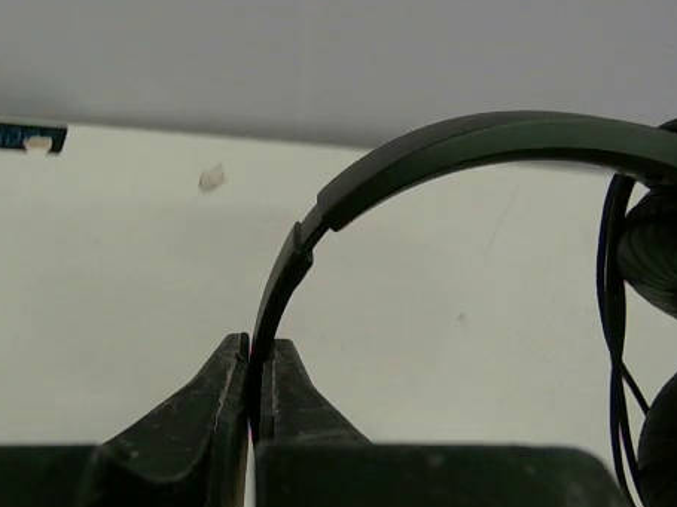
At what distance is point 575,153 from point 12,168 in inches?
21.89

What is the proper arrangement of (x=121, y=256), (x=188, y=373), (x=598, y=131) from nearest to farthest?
(x=598, y=131)
(x=188, y=373)
(x=121, y=256)

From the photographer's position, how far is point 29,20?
0.458m

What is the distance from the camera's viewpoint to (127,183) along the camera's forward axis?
0.541m

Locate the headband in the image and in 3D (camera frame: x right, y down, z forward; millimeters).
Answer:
(488, 143), at (27, -20, 111)

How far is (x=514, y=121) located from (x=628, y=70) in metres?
0.445

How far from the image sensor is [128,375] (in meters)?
0.464

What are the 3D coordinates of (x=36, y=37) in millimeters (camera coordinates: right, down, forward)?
(-254, -182, 476)

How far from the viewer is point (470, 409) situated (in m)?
0.483

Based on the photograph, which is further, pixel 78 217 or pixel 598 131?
pixel 78 217

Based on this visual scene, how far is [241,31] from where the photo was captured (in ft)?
1.536

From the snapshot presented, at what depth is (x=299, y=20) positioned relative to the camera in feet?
1.498

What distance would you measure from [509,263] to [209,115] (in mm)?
313

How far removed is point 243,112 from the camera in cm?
55.4

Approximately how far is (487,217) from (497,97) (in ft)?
0.355

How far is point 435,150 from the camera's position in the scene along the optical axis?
0.366 feet

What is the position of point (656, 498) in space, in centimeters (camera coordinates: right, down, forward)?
(9.2, 7.2, 17.4)

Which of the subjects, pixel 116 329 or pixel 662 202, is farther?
pixel 116 329
